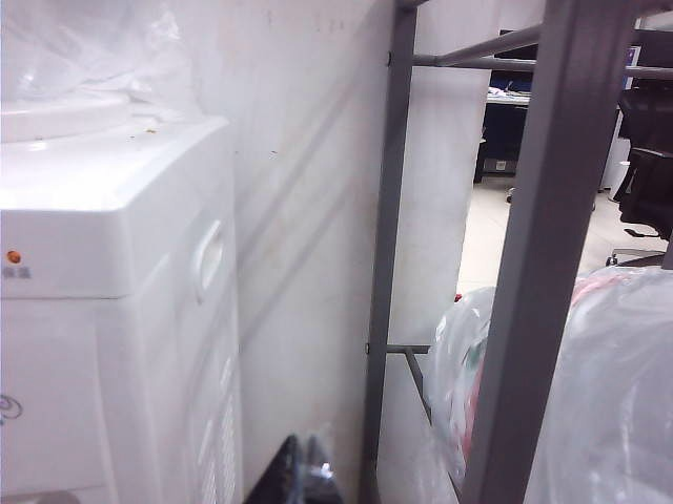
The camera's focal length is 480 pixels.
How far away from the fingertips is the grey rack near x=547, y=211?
10.3 centimetres, roughly.
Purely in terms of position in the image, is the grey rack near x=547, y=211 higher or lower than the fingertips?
The grey rack near x=547, y=211 is higher in the image.
